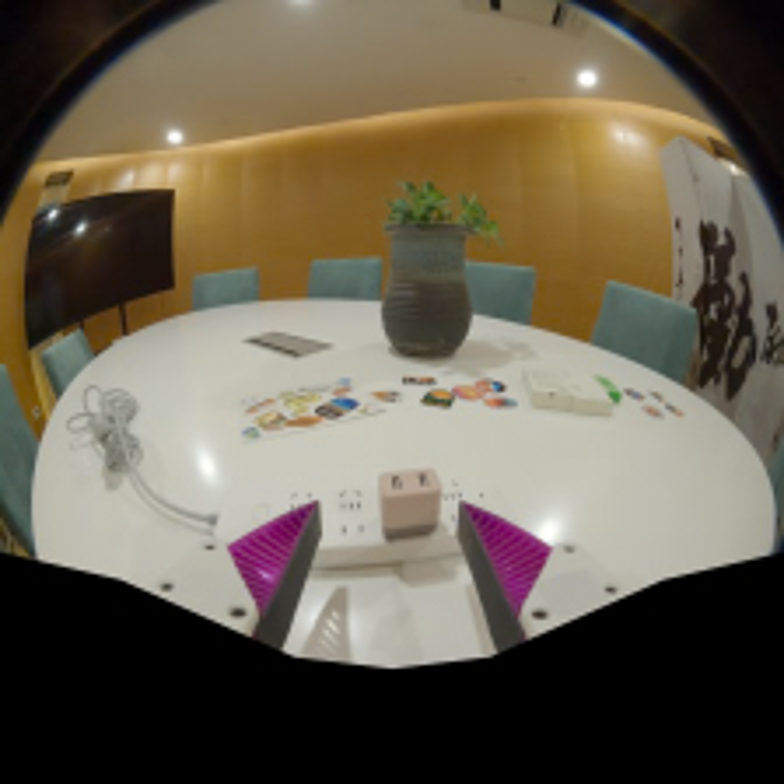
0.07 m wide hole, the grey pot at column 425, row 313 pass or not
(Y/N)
N.
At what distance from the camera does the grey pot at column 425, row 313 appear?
22.8 in.
